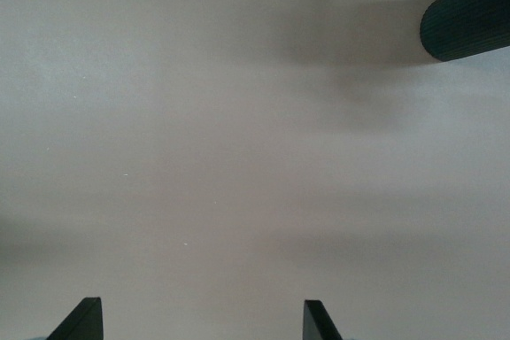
Question: How far in front of the tool tip does the black cylinder located at (466, 23) sit along the tool axis, ignoring sideways offset? A rough figure will do.
Answer: 259 millimetres

Question: How far laterally do the gripper fingers have to travel to be aligned with the black cylinder located at (466, 23)? A rough figure will do.
Answer: Right: 292 millimetres

Question: Using the camera on my hand, how far up or down is the black cylinder located at (466, 23) from where I point? A rough figure will do.
Answer: Up: 219 millimetres

